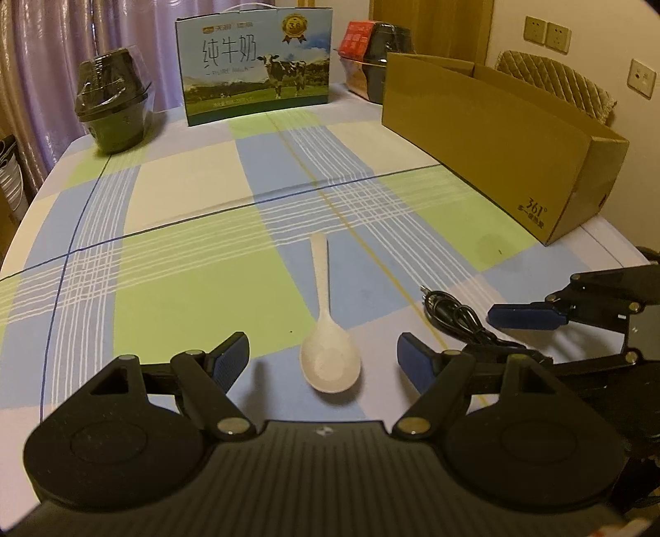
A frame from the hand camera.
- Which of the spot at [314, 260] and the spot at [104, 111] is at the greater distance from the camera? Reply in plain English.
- The spot at [104, 111] sits farther back.
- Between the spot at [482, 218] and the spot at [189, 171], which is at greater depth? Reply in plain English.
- The spot at [189, 171], it's more distant.
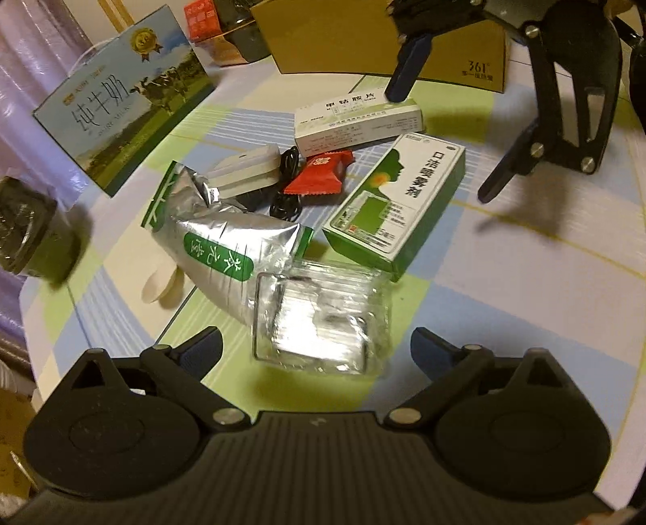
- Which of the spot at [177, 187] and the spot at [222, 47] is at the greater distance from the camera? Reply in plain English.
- The spot at [222, 47] sits farther back.
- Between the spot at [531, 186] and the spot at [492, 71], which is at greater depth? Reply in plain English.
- The spot at [492, 71], it's more distant.
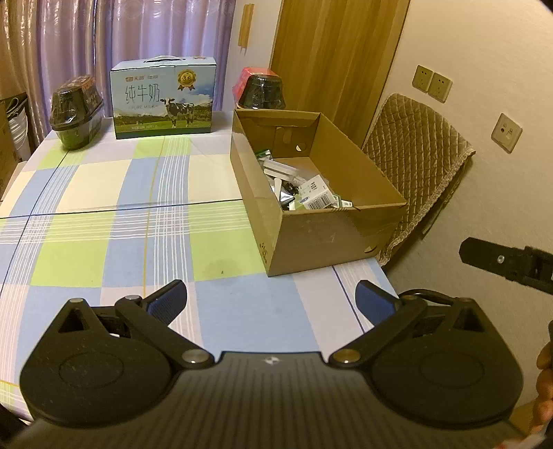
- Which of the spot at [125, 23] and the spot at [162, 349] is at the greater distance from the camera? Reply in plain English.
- The spot at [125, 23] sits farther back.
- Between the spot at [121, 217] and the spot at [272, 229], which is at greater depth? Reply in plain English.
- The spot at [121, 217], it's more distant.
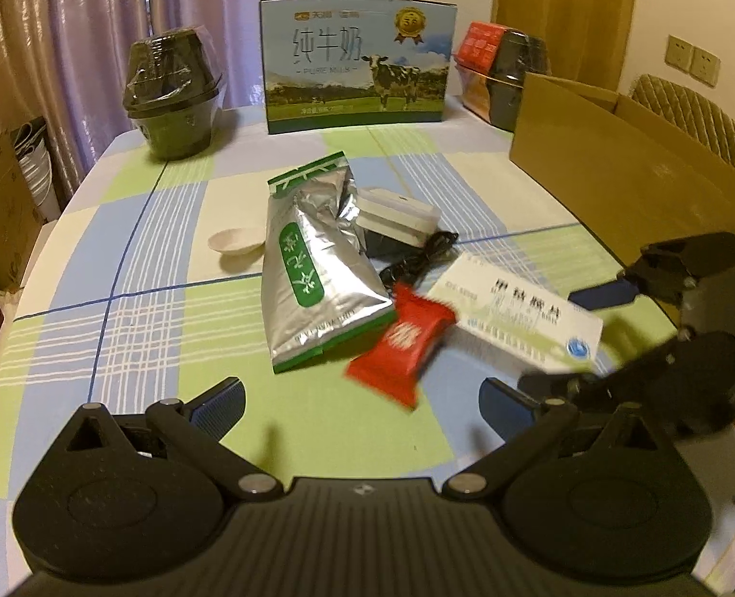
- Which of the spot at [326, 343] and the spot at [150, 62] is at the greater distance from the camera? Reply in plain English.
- The spot at [150, 62] sits farther back.
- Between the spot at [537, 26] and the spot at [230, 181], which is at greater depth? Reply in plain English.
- The spot at [537, 26], it's more distant.
